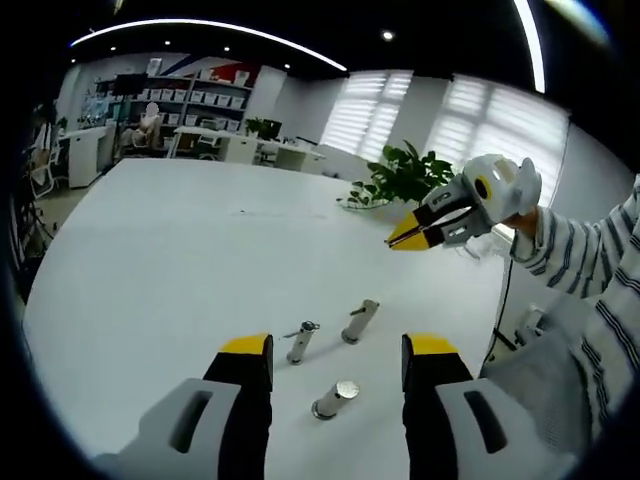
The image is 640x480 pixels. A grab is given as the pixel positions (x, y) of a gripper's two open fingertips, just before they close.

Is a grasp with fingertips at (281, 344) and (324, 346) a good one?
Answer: Yes

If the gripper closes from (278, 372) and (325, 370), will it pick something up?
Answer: No

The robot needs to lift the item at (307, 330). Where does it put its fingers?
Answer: [[295, 330], [310, 356]]

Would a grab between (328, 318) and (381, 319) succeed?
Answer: Yes

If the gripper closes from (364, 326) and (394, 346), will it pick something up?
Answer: No

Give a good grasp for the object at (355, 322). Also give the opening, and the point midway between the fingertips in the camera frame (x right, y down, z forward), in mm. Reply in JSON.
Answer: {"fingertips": [[344, 312], [373, 333]], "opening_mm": 46, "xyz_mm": [30, 98, 247]}

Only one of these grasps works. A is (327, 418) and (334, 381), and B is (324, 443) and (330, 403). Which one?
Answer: A

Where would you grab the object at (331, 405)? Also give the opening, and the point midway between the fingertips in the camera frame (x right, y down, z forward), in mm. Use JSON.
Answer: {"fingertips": [[318, 384], [351, 415]], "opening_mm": 42, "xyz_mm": [0, 137, 148]}

